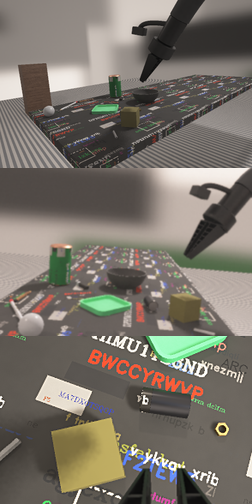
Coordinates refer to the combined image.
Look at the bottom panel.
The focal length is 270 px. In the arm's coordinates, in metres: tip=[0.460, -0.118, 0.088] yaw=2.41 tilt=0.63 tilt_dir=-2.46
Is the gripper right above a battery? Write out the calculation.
Battery: pixel (165, 403)
Where the gripper would land, going straight down: (148, 482)
Gap right in the picture ≈ 0.017 m
Gap up in the picture ≈ 0.076 m
Picture right, in the arm's axes = (cos(yaw), sin(yaw)) = (cos(2.41), sin(2.41)) = (-0.744, 0.668)
Picture up, in the arm's axes = (-sin(yaw), cos(yaw)) = (-0.668, -0.744)
Move = gap right × picture right + gap up × picture up = 0.017 × (-0.744, 0.668) + 0.076 × (-0.668, -0.744) = (-0.063, -0.045) m
Target = tip + move = (0.460, -0.118) + (-0.063, -0.045) = (0.397, -0.163) m
Length of the move = √((-0.063)² + (-0.045)²) = 0.077 m
Lined up (within 0.02 m)? 0.077 ≥ 0.02, so no
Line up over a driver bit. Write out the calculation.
Driver bit: pixel (0, 456)
Where the gripper would land, going straight down: (148, 482)
Gap right in the picture ≈ -0.141 m
Gap up in the picture ≈ 0.027 m
Picture right, in the arm's axes = (cos(yaw), sin(yaw)) = (cos(2.41), sin(2.41)) = (-0.744, 0.668)
Picture up, in the arm's axes = (-sin(yaw), cos(yaw)) = (-0.668, -0.744)
Move = gap right × picture right + gap up × picture up = -0.141 × (-0.744, 0.668) + 0.027 × (-0.668, -0.744) = (0.087, -0.114) m
Target = tip + move = (0.460, -0.118) + (0.087, -0.114) = (0.547, -0.232) m
Length of the move = √(0.087² + (-0.114)²) = 0.143 m
Lined up before moving (within 0.02 m)? 0.143 ≥ 0.02, so no
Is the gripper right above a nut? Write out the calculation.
Nut: pixel (224, 428)
Where the gripper would land, going straight down: (148, 482)
Gap right in the picture ≈ 0.083 m
Gap up in the picture ≈ 0.054 m
Picture right, in the arm's axes = (cos(yaw), sin(yaw)) = (cos(2.41), sin(2.41)) = (-0.744, 0.668)
Picture up, in the arm's axes = (-sin(yaw), cos(yaw)) = (-0.668, -0.744)
Move = gap right × picture right + gap up × picture up = 0.083 × (-0.744, 0.668) + 0.054 × (-0.668, -0.744) = (-0.098, 0.015) m
Target = tip + move = (0.460, -0.118) + (-0.098, 0.015) = (0.362, -0.103) m
Length of the move = √((-0.098)² + 0.015²) = 0.099 m
Lined up (within 0.02 m)? 0.099 ≥ 0.02, so no
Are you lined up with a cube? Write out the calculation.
Cube: pixel (87, 455)
Where the gripper would land, going straight down: (148, 482)
Gap right in the picture ≈ -0.052 m
Gap up in the picture ≈ 0.022 m
Picture right, in the arm's axes = (cos(yaw), sin(yaw)) = (cos(2.41), sin(2.41)) = (-0.744, 0.668)
Picture up, in the arm's axes = (-sin(yaw), cos(yaw)) = (-0.668, -0.744)
Move = gap right × picture right + gap up × picture up = -0.052 × (-0.744, 0.668) + 0.022 × (-0.668, -0.744) = (0.024, -0.051) m
Target = tip + move = (0.460, -0.118) + (0.024, -0.051) = (0.484, -0.169) m
Length of the move = √(0.024² + (-0.051)²) = 0.056 m
Lined up (within 0.02 m)? 0.056 ≥ 0.02, so no
